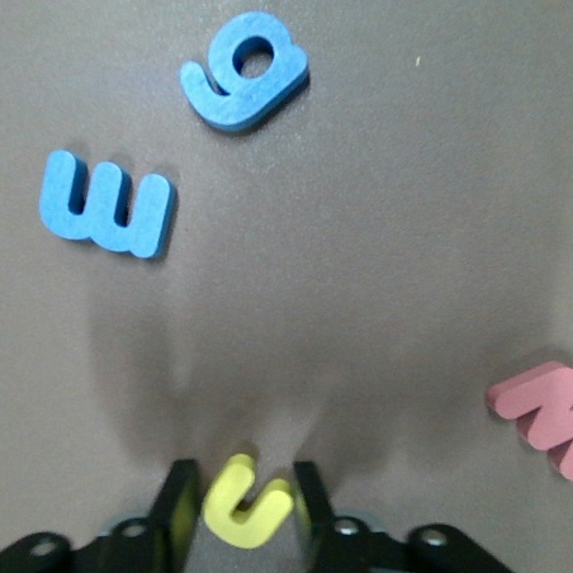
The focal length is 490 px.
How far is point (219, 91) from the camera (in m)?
0.141
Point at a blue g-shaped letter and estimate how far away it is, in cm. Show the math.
Position in the image: (245, 100)
Endpoints: (201, 115), (287, 31)
Span in pixels = sqrt((287 - 201)^2 + (115 - 31)^2) = 120 px
Real span ≈ 3.2 cm
Distance from the camera = focal length * real span / span in pixels = 490 * 3.2 / 120 = 13.1 cm
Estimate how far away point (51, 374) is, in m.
0.157
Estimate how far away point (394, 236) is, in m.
0.146
